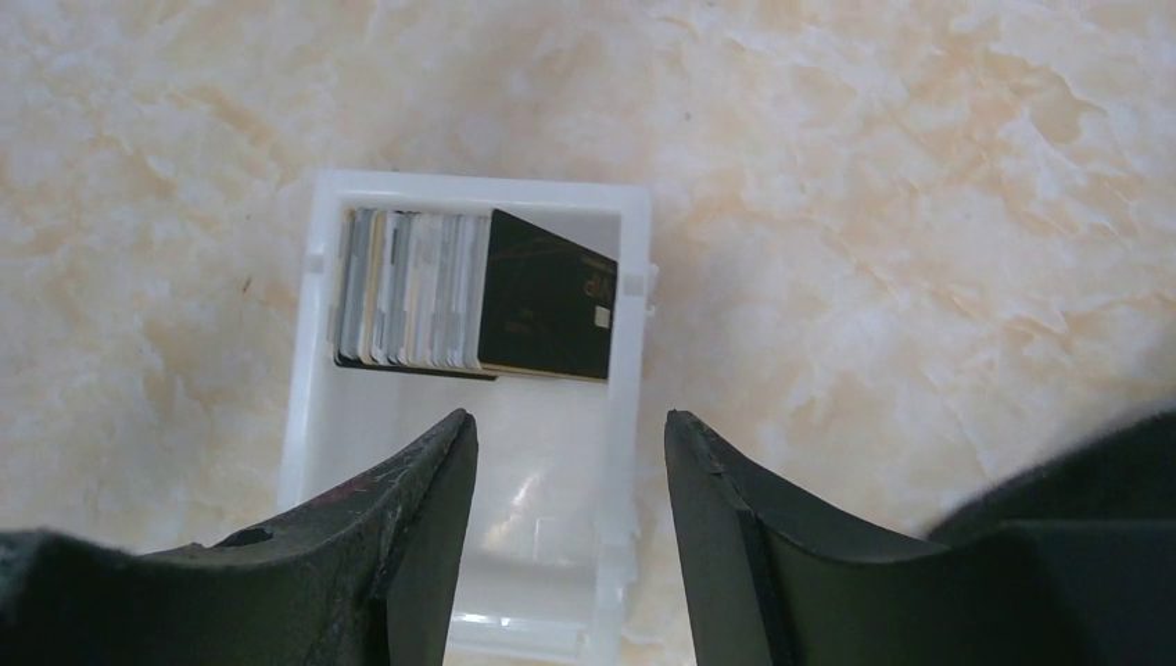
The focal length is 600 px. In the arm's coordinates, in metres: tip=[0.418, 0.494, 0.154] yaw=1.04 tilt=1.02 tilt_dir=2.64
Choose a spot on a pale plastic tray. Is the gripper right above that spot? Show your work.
Pale plastic tray: at (549, 562)
Going straight down, the gripper lands at: (590, 423)
Gap right in the picture ≈ -0.019 m
Gap up in the picture ≈ -0.062 m
Picture right, in the arm's axes = (cos(yaw), sin(yaw)) = (cos(1.04), sin(1.04)) = (0.506, 0.862)
Picture up, in the arm's axes = (-sin(yaw), cos(yaw)) = (-0.862, 0.506)
Move = gap right * picture right + gap up * picture up = -0.019 * (0.506, 0.862) + (-0.062) * (-0.862, 0.506) = (0.044, -0.048) m
Goal = tip + move = (0.418, 0.494) + (0.044, -0.048) = (0.462, 0.446) m
Length of the move = sqrt(0.044^2 + (-0.048)^2) = 0.065 m
Lined up (within 0.02 m)? 0.065 >= 0.02, so no
